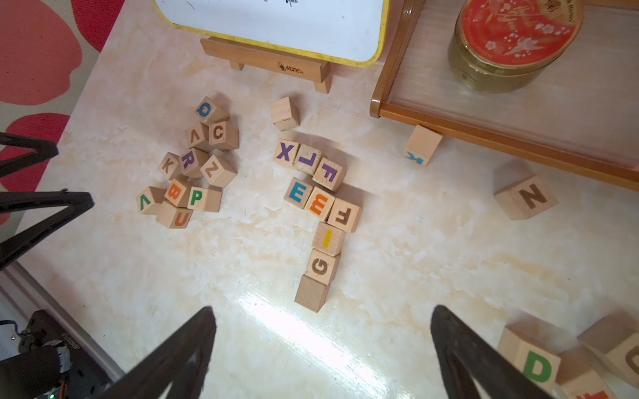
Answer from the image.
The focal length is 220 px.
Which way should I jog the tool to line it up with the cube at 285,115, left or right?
The cube at 285,115 lies to the gripper's left.
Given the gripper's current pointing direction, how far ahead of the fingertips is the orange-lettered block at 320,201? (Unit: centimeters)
The approach depth from the fingertips to the orange-lettered block at 320,201 is about 16.9 cm.
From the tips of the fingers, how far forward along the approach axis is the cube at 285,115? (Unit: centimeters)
Only counting the approach direction, the cube at 285,115 is forward of the fingertip plane by 24.7 cm.
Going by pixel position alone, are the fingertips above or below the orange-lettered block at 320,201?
The fingertips appear below the orange-lettered block at 320,201 in the frame.
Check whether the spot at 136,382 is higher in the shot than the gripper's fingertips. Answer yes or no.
No.
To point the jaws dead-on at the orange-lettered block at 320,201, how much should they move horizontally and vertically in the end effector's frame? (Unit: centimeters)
The sideways and vertical offset from the gripper's axis to the orange-lettered block at 320,201 is 0.1 cm left and 3.7 cm down.
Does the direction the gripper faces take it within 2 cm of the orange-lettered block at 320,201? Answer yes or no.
no
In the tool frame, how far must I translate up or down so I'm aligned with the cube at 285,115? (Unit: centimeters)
The up/down offset of the cube at 285,115 from the tool axis, in the gripper's own frame, is 4.2 cm up.
